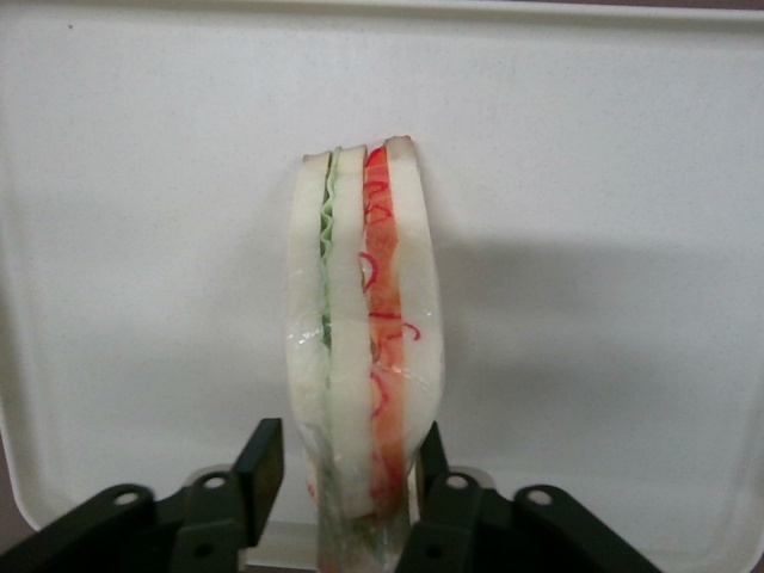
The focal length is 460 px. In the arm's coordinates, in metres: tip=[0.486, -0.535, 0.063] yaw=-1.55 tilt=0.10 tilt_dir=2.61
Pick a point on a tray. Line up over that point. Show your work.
Tray: at (590, 137)
Going straight down, the gripper lands at: (350, 440)
Offset right in the image ≈ 0.095 m
Offset up in the image ≈ 0.105 m
Image right, in the arm's axes = (cos(yaw), sin(yaw)) = (cos(-1.55), sin(-1.55)) = (0.021, -1.000)
Image up, in the arm's axes = (-sin(yaw), cos(yaw)) = (1.000, 0.021)
Move = offset right * image right + offset up * image up = 0.095 * (0.021, -1.000) + 0.105 * (1.000, 0.021) = (0.107, -0.093) m
New position = tip + move = (0.486, -0.535) + (0.107, -0.093) = (0.593, -0.628) m
Length of the move = sqrt(0.107^2 + (-0.093)^2) = 0.142 m
Already lined up (within 0.02 m)? 0.142 >= 0.02, so no
